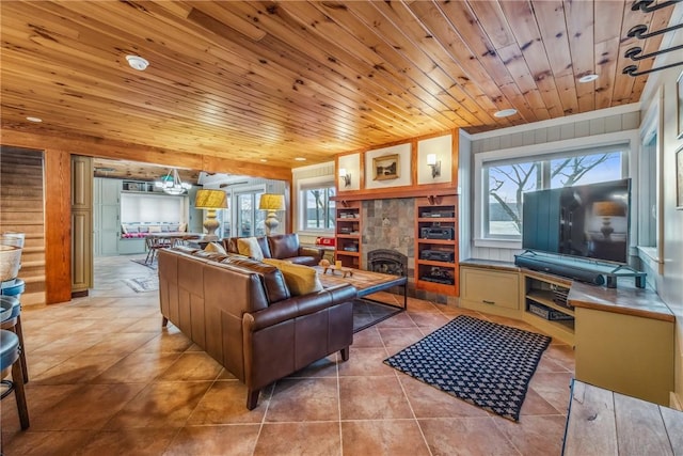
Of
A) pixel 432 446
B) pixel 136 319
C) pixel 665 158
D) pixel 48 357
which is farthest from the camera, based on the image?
pixel 136 319

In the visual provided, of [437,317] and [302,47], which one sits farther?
[437,317]

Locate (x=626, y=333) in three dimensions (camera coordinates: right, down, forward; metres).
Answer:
(1.82, 0.67, 1.84)

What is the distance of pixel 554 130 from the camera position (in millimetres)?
3539

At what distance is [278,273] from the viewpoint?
2.04 m

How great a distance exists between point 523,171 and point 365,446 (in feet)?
12.5

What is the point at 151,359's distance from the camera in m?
2.46

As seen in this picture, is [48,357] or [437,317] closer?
[48,357]

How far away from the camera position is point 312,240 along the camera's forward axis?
6.50 meters

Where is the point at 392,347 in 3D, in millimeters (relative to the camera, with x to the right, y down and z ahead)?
(481, 1135, 2734)

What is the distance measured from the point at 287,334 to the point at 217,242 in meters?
2.89

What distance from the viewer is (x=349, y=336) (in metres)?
2.45

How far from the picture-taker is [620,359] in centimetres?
186

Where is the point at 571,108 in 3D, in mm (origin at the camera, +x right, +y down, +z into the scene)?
(2536, -1318, 3176)

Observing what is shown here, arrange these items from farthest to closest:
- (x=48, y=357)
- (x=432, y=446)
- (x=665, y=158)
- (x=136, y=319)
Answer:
(x=136, y=319)
(x=48, y=357)
(x=665, y=158)
(x=432, y=446)

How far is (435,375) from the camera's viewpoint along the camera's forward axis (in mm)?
2230

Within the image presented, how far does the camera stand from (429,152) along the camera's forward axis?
412 centimetres

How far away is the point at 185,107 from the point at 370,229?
3.07 metres

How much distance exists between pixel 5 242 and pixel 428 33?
300cm

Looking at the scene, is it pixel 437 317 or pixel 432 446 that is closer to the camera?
pixel 432 446

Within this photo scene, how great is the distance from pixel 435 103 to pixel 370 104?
0.67m

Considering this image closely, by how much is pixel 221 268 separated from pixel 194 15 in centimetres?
159

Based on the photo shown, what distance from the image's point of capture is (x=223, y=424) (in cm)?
171
